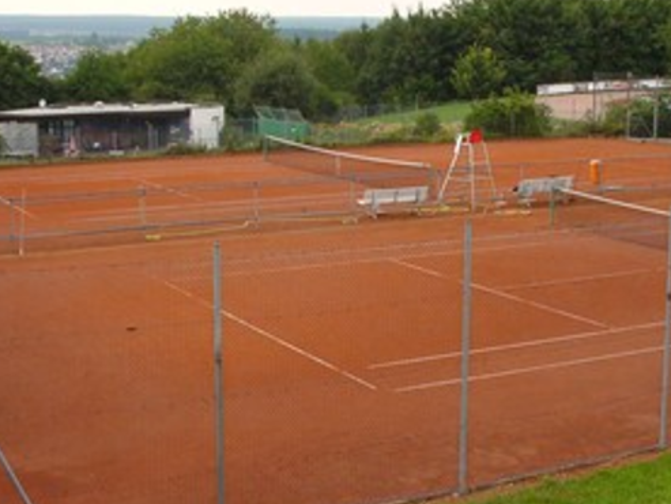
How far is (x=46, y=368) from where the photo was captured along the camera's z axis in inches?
664

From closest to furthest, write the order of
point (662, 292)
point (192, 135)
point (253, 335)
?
point (253, 335) → point (662, 292) → point (192, 135)

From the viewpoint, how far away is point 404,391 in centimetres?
1578

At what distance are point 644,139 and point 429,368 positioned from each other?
3964 cm

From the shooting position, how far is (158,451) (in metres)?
13.5

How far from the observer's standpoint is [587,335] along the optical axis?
61.2 feet

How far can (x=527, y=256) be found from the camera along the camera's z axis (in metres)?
25.6

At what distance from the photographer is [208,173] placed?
147 feet

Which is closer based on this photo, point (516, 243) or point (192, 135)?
point (516, 243)

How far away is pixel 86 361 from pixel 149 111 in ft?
149

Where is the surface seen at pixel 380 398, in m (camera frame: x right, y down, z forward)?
(0.60, 1.94, 15.50)

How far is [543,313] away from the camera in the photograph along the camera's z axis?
20178 mm

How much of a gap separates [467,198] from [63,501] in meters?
25.3

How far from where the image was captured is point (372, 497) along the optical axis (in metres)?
12.3

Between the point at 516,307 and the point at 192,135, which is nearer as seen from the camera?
the point at 516,307

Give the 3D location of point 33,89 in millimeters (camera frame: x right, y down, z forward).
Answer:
(-19631, -10568, 75324)

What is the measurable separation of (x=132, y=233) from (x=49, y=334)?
12009 millimetres

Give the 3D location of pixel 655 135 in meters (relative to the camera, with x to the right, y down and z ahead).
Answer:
(14.70, -5.35, 53.22)

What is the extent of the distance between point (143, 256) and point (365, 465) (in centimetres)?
1472

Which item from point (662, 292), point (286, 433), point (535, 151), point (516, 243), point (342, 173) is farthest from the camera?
point (535, 151)

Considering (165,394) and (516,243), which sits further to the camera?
(516,243)

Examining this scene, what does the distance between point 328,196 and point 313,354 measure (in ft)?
65.8

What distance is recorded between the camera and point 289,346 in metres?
17.9
